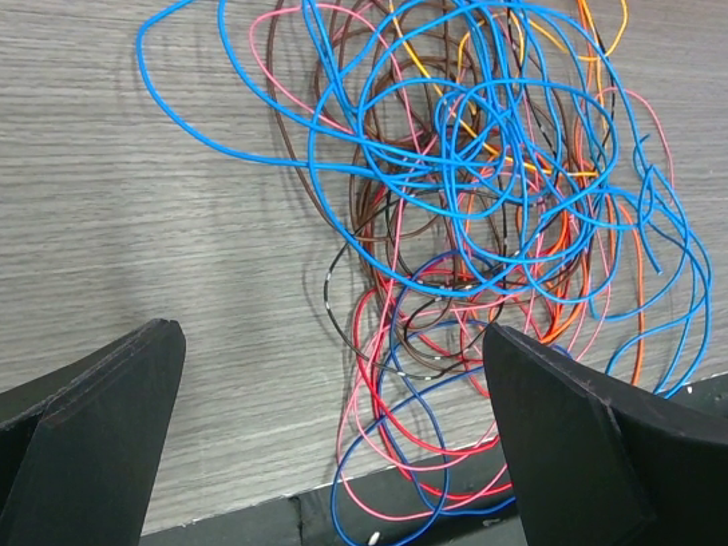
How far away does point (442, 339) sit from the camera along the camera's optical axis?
0.257 meters

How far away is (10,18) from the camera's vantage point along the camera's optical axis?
183mm

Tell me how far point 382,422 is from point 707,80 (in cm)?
31.5

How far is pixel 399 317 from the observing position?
244 millimetres

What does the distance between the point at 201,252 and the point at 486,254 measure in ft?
0.402

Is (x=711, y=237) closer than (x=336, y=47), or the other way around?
(x=336, y=47)

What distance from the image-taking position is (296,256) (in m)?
0.227

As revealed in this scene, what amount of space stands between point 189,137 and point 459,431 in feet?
0.605

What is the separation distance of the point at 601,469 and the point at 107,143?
193 mm

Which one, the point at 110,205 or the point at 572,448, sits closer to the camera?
the point at 572,448

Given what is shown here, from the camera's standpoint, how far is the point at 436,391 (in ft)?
0.836

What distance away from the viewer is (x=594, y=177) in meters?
0.298

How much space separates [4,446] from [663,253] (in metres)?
0.350

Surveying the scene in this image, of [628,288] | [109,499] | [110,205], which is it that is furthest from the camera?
[628,288]

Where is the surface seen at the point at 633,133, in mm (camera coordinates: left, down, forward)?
(-161, -83, 318)

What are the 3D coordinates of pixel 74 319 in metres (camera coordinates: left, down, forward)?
(0.107, 0.017, 0.188)

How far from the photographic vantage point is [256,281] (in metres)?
0.219

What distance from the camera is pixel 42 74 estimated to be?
18.7 centimetres

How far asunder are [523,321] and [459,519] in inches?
4.14

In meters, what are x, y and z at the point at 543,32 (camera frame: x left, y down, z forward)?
(-0.099, -0.132, 0.291)

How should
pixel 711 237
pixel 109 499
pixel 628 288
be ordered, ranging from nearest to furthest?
1. pixel 109 499
2. pixel 628 288
3. pixel 711 237

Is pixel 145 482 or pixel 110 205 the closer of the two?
pixel 145 482

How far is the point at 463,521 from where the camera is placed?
0.264 metres
